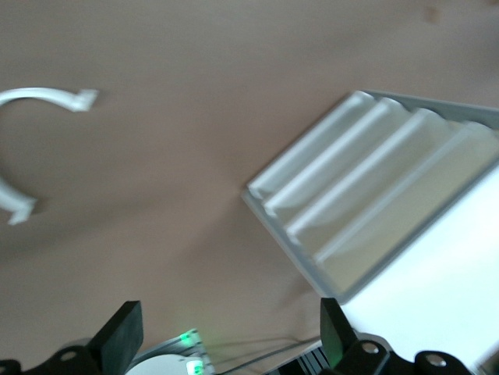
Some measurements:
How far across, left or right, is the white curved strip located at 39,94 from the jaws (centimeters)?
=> 24 cm left.
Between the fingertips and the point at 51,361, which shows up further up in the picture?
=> The fingertips.
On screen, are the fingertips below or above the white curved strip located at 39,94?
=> Below.
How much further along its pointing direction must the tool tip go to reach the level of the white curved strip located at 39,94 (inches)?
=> 8 in.
